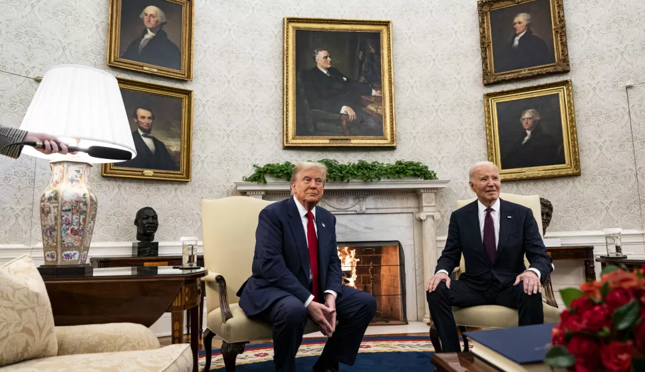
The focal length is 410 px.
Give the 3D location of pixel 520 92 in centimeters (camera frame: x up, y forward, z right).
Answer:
(119, 519, 253)

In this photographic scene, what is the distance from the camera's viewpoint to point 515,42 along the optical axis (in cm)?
529

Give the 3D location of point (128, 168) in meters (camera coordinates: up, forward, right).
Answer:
(0.20, 4.61, -2.19)

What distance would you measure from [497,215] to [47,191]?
286 centimetres

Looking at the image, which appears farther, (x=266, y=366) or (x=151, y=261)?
(x=151, y=261)

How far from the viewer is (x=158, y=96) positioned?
4.88 m

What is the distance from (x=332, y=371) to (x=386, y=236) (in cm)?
277

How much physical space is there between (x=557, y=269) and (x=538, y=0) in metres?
3.41

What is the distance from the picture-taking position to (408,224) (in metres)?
5.11

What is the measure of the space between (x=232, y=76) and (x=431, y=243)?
3.26 meters

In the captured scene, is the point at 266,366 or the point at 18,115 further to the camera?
the point at 18,115

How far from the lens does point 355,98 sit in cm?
543

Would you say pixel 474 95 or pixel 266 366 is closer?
pixel 266 366

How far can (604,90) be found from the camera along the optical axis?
16.1 feet

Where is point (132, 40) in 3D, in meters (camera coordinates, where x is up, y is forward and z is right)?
(1.71, 4.82, -2.25)

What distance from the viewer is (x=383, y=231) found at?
5.07 metres

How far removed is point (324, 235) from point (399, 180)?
7.95 ft

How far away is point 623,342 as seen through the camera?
29.2 inches

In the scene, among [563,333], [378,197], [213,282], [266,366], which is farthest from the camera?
[378,197]

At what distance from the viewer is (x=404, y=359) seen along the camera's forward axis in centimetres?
330

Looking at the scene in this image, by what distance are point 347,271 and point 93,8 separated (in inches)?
170

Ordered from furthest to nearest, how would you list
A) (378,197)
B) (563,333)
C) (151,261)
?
1. (378,197)
2. (151,261)
3. (563,333)

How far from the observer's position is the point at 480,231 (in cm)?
288
